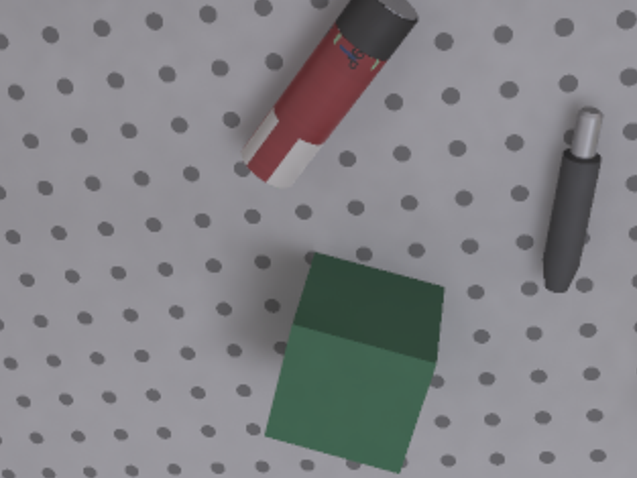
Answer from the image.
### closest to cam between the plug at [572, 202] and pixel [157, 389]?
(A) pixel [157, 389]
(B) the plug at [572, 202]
B

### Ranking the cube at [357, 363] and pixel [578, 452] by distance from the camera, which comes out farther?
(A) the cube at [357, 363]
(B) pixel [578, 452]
B

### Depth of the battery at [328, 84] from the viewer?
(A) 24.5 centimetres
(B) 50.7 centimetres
A

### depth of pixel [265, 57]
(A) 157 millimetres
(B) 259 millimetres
B

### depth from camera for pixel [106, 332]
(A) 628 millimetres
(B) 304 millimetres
B

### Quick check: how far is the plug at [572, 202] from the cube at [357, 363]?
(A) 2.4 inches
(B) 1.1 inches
A

